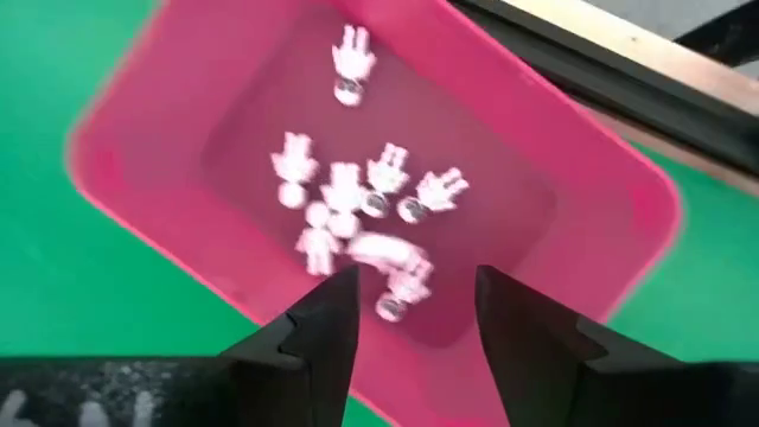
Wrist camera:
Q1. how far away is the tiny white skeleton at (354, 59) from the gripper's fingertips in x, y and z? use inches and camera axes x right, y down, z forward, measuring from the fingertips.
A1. (-0.9, -3.6, 2.7)

